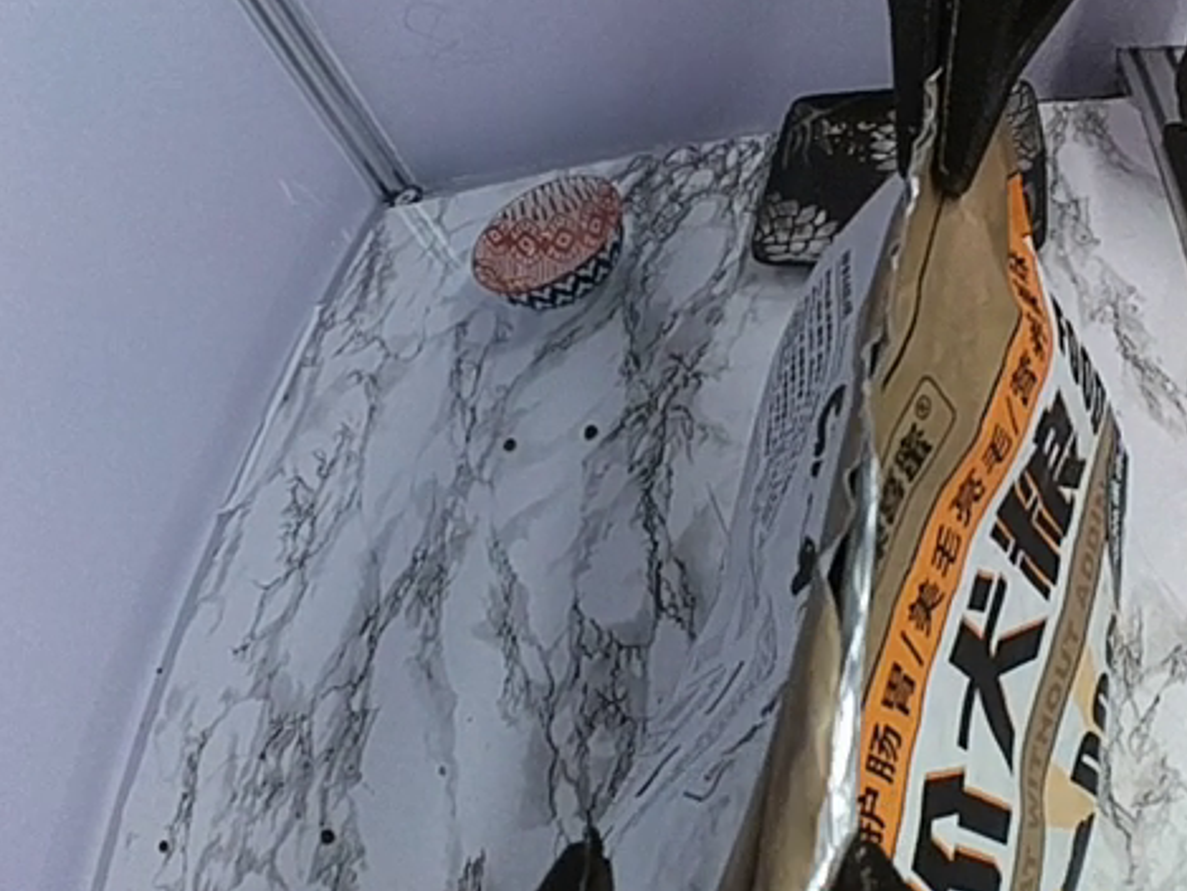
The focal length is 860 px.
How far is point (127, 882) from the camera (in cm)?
44.6
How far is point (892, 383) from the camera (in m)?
0.133
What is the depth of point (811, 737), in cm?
9.0
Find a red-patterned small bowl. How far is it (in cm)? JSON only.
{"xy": [550, 236], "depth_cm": 63.1}
